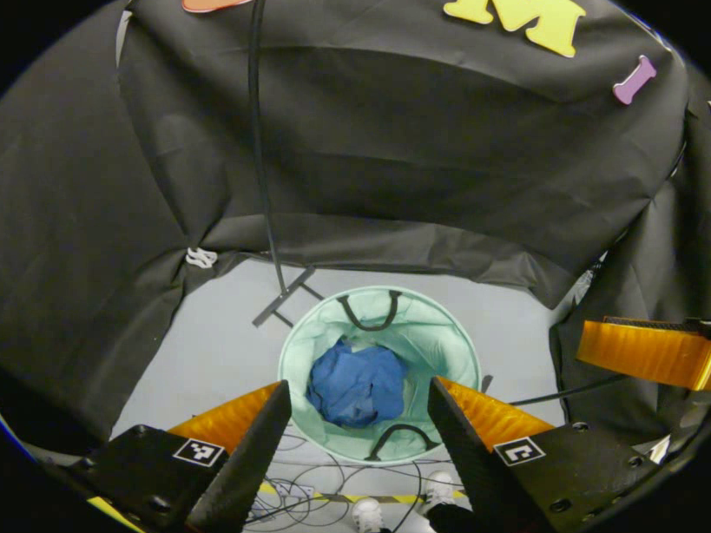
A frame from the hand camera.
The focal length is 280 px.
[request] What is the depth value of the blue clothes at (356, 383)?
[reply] roughly 525 millimetres
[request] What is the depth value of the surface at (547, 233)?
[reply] roughly 741 millimetres
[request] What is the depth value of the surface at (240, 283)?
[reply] roughly 1068 millimetres
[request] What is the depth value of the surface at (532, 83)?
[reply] roughly 371 millimetres
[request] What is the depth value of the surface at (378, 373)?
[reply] roughly 551 millimetres
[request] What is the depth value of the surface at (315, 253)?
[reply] roughly 1068 millimetres
